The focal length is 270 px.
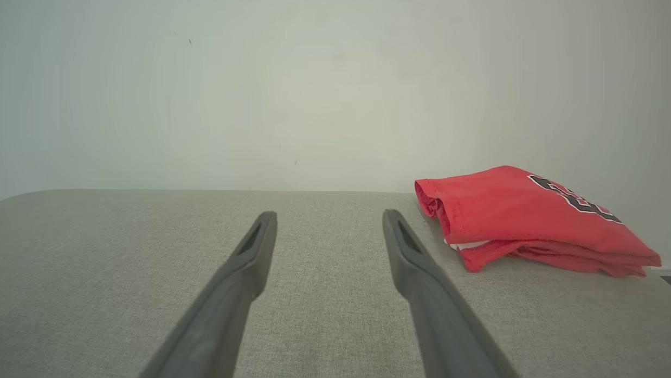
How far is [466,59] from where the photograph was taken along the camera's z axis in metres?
0.512

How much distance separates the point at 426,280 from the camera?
7.5 centimetres

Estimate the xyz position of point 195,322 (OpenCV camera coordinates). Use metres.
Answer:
(-0.032, 0.031, 0.059)

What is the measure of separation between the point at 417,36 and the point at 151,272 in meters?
0.550

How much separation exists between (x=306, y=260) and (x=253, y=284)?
0.656ft

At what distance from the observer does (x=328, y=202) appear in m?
0.411

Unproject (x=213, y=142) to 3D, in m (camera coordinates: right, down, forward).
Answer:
(-0.273, -0.103, 0.611)

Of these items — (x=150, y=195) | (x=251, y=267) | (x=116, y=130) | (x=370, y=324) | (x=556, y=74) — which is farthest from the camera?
(x=116, y=130)

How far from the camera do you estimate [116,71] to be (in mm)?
567

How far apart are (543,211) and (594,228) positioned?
49 mm

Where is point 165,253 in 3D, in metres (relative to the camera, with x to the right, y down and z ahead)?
(-0.182, 0.069, 0.281)

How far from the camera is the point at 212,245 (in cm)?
29.8

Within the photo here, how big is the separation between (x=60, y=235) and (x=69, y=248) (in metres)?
0.042

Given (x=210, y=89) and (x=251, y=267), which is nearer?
(x=251, y=267)

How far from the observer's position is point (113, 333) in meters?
0.195

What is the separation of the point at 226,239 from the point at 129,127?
494 millimetres

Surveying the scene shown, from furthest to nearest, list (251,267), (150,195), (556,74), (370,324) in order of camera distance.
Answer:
1. (556,74)
2. (150,195)
3. (370,324)
4. (251,267)

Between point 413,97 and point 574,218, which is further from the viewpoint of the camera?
point 413,97

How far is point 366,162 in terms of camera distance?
0.603 metres

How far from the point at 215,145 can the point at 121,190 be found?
8.71 inches

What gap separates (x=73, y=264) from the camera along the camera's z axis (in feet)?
0.858

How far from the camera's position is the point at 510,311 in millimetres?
217

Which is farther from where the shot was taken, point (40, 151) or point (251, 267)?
point (40, 151)
